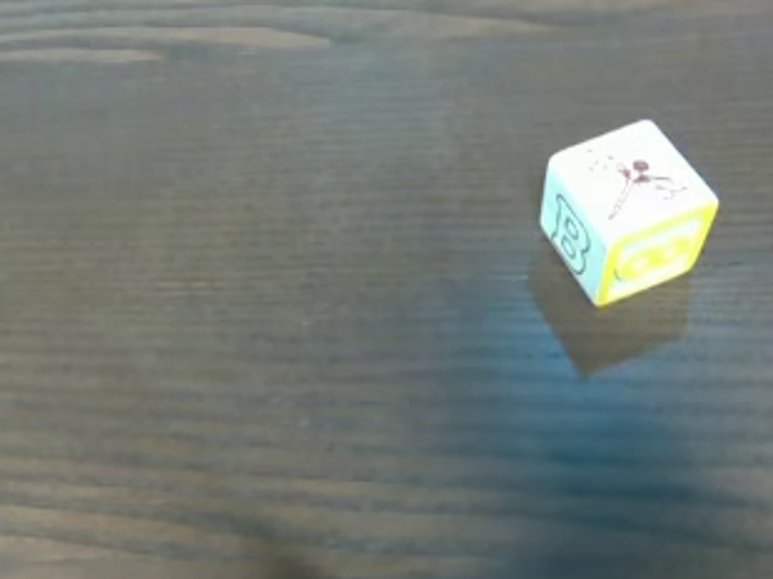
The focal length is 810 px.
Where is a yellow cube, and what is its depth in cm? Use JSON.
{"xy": [627, 218], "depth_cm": 19.3}
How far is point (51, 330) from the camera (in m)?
0.235
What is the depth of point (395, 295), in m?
0.226
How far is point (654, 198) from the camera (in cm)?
19.5
